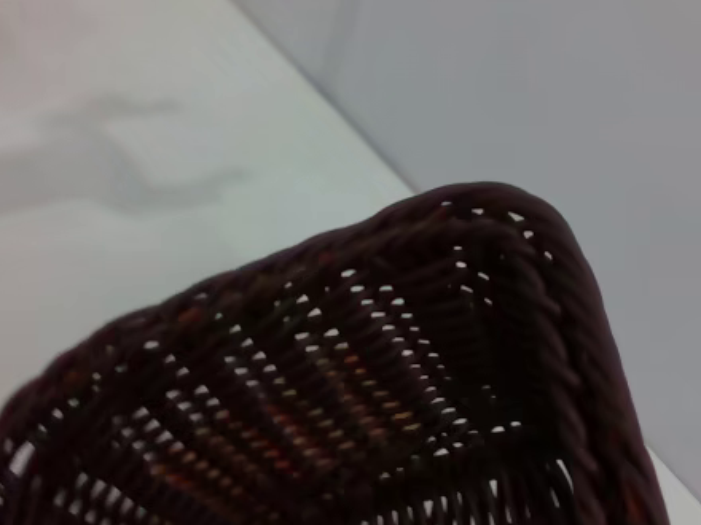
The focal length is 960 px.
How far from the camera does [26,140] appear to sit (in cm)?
56.7

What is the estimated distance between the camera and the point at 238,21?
727 mm

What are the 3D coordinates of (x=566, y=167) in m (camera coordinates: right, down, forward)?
(0.120, -0.053, 0.530)

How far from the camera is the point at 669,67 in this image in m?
0.464

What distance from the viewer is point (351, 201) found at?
1.996 feet

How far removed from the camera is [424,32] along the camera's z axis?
592mm

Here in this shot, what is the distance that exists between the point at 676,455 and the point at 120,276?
0.309m

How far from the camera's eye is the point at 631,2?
47.2cm

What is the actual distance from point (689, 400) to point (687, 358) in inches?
0.91

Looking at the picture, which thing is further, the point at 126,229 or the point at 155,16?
the point at 155,16

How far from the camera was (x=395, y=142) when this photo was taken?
63.8 centimetres

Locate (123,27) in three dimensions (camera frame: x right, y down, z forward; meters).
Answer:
(-0.155, -0.161, 0.679)

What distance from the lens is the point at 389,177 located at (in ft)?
2.107

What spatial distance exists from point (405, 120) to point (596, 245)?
0.553 ft

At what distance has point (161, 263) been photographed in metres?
0.524

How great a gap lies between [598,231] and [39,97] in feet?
1.120

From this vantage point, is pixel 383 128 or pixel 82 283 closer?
pixel 82 283

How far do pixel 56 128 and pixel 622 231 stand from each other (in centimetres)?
33.1

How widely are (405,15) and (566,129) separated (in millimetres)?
140

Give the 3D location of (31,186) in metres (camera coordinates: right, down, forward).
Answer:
(-0.173, -0.041, 0.540)
